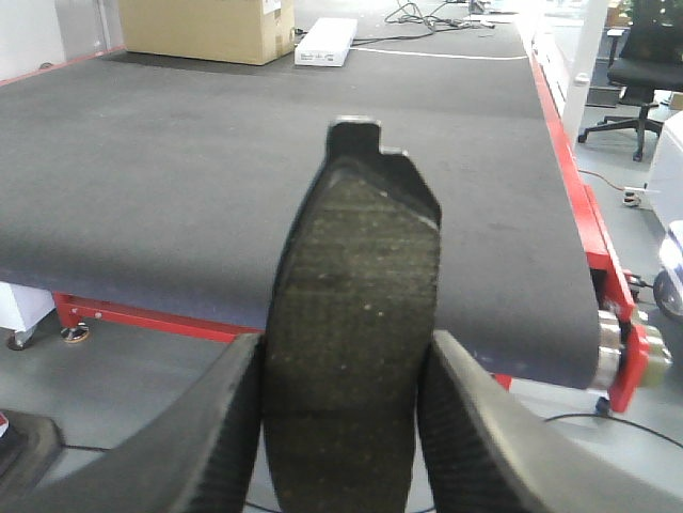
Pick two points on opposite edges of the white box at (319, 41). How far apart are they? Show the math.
Real size: about 14.8 cm
Opposite edges: (301, 40), (352, 43)
Size in pixels = sqrt((352 - 301)^2 + (43 - 40)^2) = 51 px
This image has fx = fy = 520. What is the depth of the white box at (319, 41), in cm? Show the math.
Distance = focal length * real size / size in pixels = 520 * 14.8 / 51 = 150.9 cm
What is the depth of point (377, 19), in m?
2.238
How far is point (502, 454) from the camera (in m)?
0.071
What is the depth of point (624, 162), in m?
2.936
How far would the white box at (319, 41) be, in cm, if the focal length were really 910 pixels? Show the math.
Distance = focal length * real size / size in pixels = 910 * 14.8 / 51 = 264.1 cm
